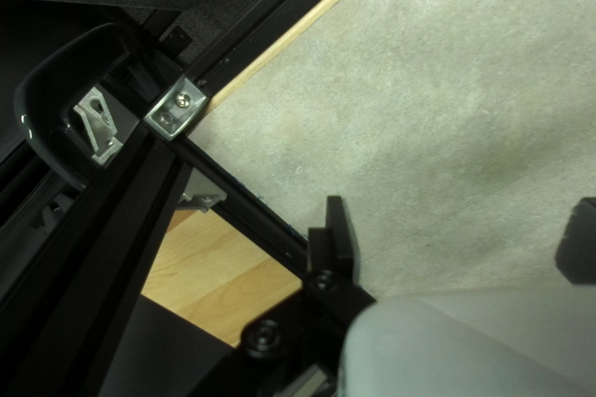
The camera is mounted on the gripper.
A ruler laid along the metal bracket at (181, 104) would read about 3.4 cm.
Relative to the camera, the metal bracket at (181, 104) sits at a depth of 23.0 cm.
